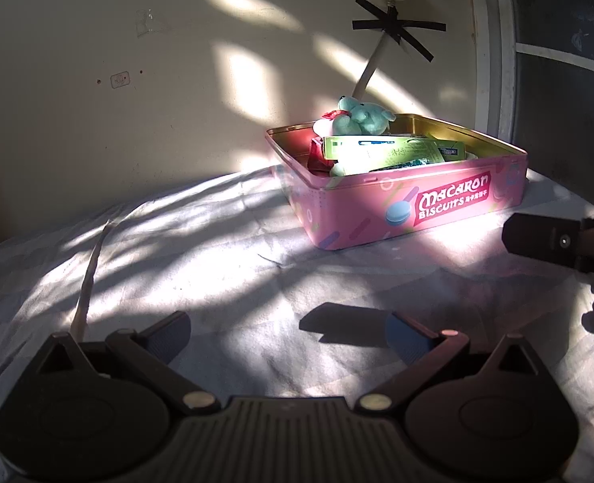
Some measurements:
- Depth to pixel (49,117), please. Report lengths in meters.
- The depth is 0.353 meters.
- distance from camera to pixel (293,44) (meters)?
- About 0.427 meters from the camera.
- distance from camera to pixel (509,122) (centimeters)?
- About 53.4 centimeters from the camera.
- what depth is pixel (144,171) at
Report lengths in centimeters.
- 46.7 centimeters.
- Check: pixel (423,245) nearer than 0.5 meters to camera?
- Yes
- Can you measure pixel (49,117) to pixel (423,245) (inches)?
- Somewhere around 23.4 inches.
